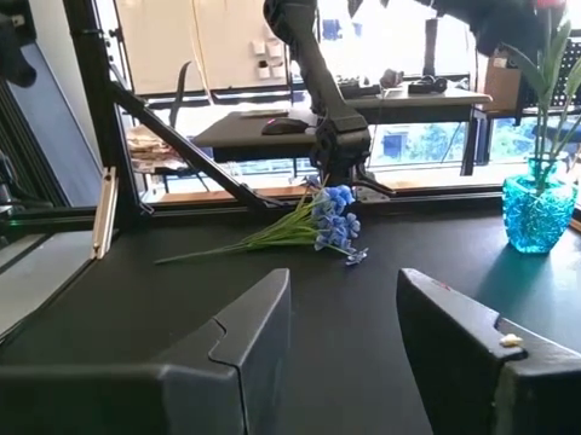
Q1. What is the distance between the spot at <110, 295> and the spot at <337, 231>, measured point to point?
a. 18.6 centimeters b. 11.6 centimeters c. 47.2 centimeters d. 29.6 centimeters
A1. d

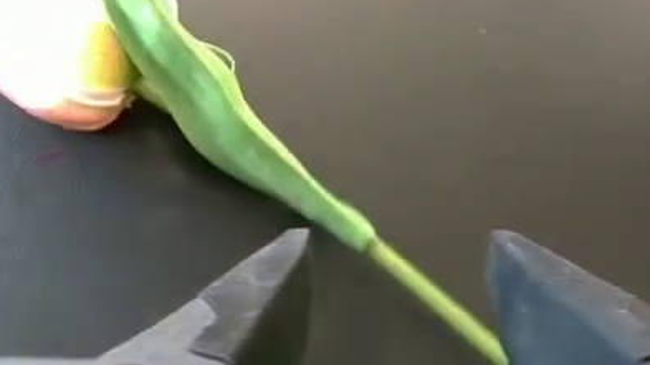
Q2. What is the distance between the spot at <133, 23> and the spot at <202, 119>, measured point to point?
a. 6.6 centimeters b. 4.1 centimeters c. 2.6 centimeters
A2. c

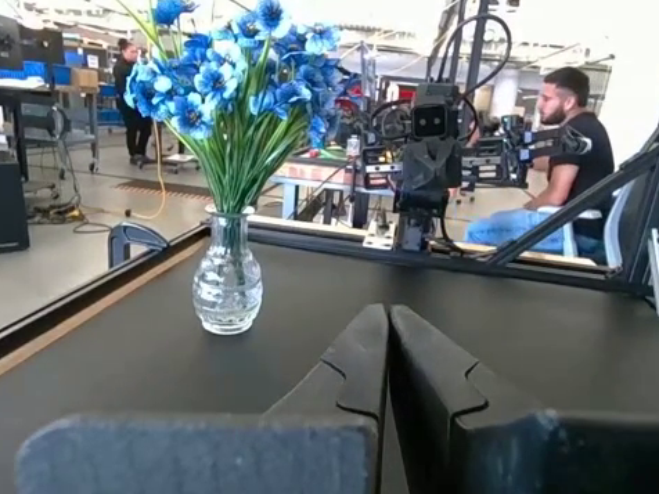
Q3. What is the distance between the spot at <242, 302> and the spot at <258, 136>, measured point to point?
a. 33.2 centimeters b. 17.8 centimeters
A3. b

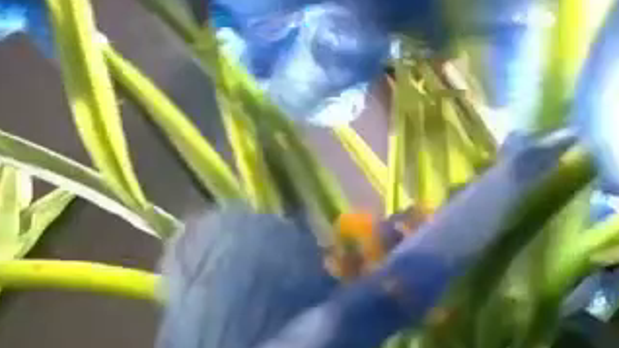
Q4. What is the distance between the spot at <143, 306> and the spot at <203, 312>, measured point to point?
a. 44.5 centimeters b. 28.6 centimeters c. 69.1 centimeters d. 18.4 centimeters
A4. b

